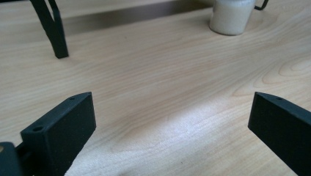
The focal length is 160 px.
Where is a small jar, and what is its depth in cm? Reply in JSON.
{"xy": [232, 17], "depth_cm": 34.1}
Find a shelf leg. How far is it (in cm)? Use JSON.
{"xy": [55, 33], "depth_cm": 26.9}
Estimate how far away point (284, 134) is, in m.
0.073
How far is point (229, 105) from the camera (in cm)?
21.9
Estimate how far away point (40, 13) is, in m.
0.247
